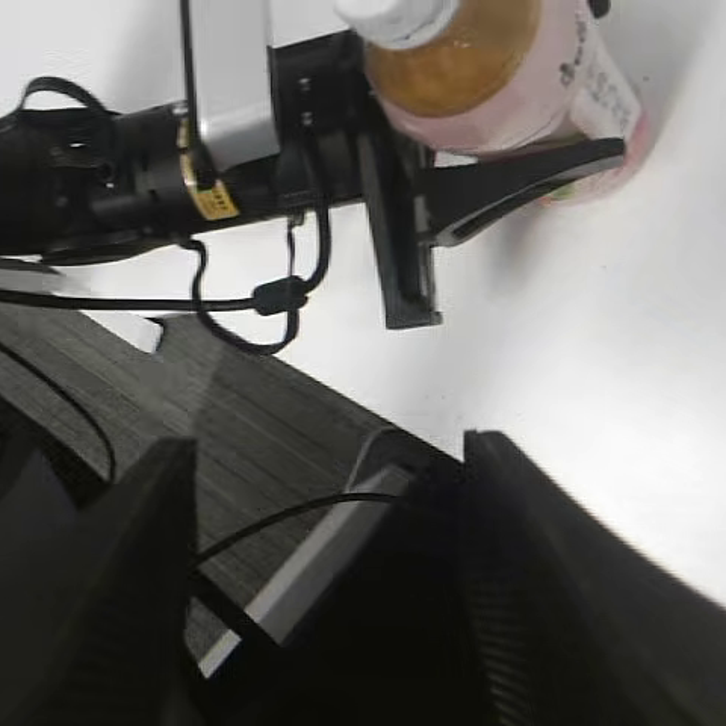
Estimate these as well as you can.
**Question:** Is the bottle at <486, 79> less or more of a hazard to an arm working on the left side of the view than to one on the right? Format: JSON
**Answer:** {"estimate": "less"}

**Question:** Suppose a fan blew on the bottle at <486, 79> from the side that faces the centre of the picture. Which way would it get pushed, left or right? Format: JSON
**Answer:** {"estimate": "right"}

